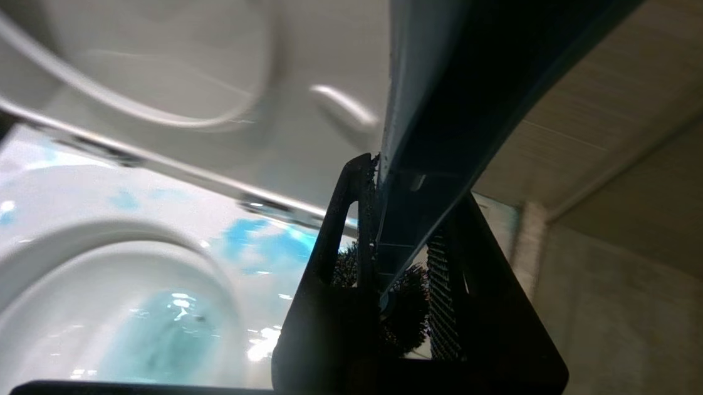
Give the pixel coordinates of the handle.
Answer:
(436,88)

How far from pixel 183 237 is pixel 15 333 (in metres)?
0.183

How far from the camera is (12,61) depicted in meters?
0.359

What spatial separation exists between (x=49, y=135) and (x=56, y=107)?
0.215ft

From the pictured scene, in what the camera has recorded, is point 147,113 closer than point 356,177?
No

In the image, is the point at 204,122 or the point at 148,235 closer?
the point at 204,122

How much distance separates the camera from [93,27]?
0.307 metres

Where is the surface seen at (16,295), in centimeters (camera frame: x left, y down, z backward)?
(32.3, 9.5, -40.2)

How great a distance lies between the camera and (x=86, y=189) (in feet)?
1.395

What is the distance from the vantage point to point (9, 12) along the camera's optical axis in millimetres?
314

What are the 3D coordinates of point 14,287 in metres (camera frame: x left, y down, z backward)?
(0.322, 0.086, -0.399)

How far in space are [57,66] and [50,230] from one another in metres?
0.167

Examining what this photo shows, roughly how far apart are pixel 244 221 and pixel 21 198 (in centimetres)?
22.4

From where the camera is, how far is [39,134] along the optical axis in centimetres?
44.7

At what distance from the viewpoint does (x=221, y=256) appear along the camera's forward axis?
0.405 meters

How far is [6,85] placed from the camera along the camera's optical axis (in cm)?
38.6

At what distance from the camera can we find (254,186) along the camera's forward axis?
0.410 metres
